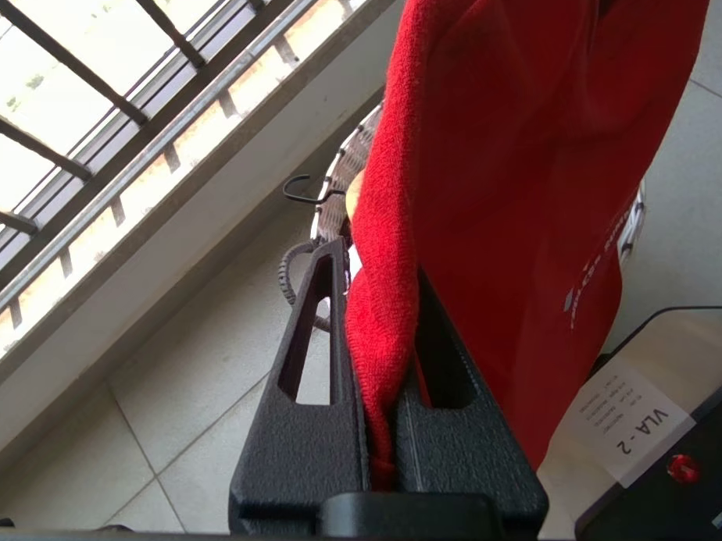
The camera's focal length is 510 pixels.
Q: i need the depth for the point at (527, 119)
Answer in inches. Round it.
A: Depth: 5 in.
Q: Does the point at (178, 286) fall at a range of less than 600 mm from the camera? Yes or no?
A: No
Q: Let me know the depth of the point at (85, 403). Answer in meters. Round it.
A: 1.06 m.
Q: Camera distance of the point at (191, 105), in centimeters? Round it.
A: The point at (191, 105) sits about 81 cm away.
